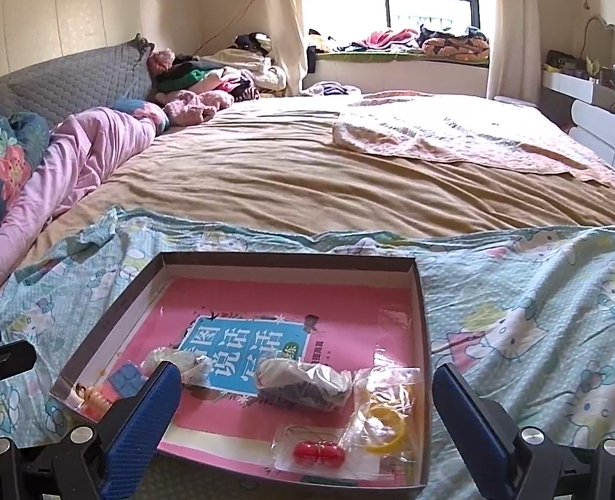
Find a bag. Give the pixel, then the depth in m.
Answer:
(319, 455), 0.176 m

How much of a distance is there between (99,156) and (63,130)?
0.154 metres

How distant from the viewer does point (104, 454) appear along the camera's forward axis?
0.058 m

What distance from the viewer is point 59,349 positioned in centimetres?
29.9

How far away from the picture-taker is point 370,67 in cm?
235.7

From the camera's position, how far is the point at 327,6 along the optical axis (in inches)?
99.79

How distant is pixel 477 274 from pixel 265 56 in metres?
2.465

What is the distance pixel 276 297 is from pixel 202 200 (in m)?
0.334

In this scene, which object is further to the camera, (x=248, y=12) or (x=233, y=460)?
(x=248, y=12)

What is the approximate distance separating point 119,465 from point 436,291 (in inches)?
12.41

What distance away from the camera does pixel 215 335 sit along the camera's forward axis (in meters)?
0.298

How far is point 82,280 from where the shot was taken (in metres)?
0.420

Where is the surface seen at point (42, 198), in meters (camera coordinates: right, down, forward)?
(-0.619, -0.137, 0.579)

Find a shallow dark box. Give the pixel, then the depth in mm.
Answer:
(421, 332), 248 mm

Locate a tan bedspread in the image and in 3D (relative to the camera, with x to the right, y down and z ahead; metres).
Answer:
[310,177], at (0.005, -0.135, 0.603)

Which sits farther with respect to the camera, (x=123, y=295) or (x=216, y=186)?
(x=216, y=186)

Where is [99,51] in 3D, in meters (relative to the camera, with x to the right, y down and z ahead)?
(-1.242, -1.238, 1.421)

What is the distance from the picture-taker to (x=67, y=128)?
0.730 metres

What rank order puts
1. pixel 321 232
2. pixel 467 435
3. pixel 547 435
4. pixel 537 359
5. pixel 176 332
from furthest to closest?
pixel 321 232
pixel 176 332
pixel 537 359
pixel 547 435
pixel 467 435

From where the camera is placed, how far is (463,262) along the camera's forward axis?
0.347 meters
